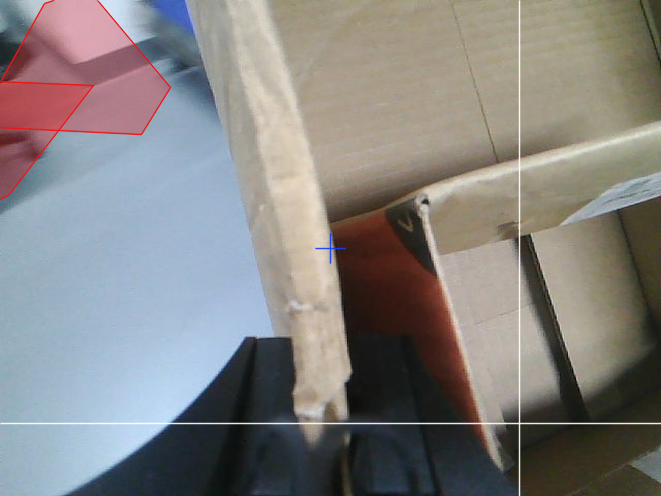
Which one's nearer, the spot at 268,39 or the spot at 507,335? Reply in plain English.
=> Between the spot at 507,335 and the spot at 268,39, the nearer to the camera turns out to be the spot at 268,39.
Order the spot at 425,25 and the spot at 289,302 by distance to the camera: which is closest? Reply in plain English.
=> Looking at the spot at 425,25 and the spot at 289,302, what sits nearer the lens is the spot at 289,302.
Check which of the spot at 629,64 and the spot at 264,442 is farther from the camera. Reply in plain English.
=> When the spot at 629,64 and the spot at 264,442 are compared by camera distance, the farther is the spot at 629,64.
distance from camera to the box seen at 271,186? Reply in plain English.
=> The distance between the lens and the box seen at 271,186 is 9.5 cm.
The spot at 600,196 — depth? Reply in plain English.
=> In this image, the depth of the spot at 600,196 is roughly 20.9 cm.
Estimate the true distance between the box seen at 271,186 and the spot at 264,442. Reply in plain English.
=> A straight line from the box seen at 271,186 to the spot at 264,442 would be 4.4 cm long.
